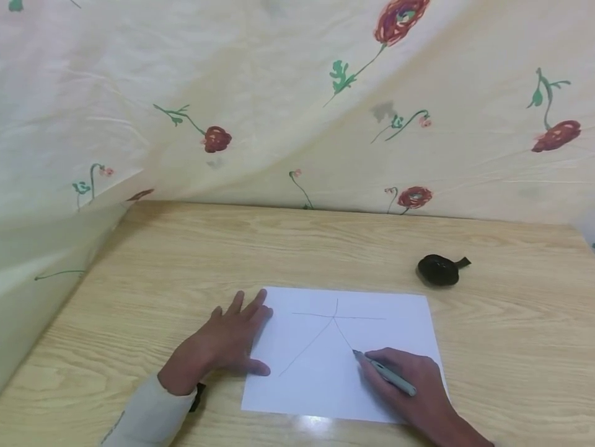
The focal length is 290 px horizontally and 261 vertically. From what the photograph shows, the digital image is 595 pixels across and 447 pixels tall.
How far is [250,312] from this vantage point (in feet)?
1.571

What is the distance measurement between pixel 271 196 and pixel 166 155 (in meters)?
0.243

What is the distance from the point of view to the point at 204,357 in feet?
1.200

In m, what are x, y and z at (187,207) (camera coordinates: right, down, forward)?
(-0.268, -0.043, 0.721)

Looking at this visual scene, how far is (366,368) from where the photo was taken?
1.361ft

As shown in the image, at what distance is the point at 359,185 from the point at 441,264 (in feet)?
0.793

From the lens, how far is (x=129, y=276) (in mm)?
581

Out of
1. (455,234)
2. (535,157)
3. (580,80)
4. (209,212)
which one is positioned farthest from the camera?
(209,212)

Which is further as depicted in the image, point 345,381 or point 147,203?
point 147,203

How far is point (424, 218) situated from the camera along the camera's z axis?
0.652 meters

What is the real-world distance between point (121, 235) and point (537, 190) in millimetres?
864

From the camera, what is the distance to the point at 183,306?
0.536 meters

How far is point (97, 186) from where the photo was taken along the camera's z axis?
0.500 metres

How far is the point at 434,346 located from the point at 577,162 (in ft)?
1.404

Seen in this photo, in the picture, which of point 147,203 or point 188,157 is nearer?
point 188,157

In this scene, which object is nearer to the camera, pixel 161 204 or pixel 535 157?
pixel 535 157

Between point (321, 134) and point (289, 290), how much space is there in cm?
32.9

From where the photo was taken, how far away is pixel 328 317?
20.00 inches

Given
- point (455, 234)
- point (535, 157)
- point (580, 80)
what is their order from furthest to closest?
point (455, 234)
point (535, 157)
point (580, 80)

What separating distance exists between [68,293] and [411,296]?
2.095 ft

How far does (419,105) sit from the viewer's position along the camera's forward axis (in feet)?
1.600

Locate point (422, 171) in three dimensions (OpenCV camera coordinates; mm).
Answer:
(251, -116, 587)

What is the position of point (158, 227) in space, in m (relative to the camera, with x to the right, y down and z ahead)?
(-0.315, 0.009, 0.670)
